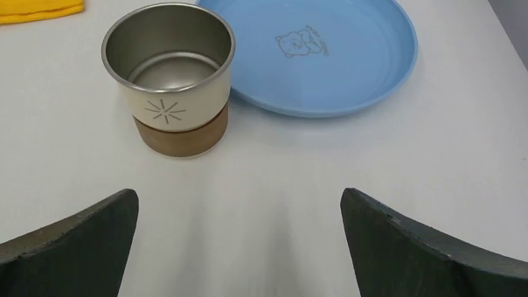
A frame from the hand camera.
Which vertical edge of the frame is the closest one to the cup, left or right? left
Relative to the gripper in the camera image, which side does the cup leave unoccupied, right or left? right
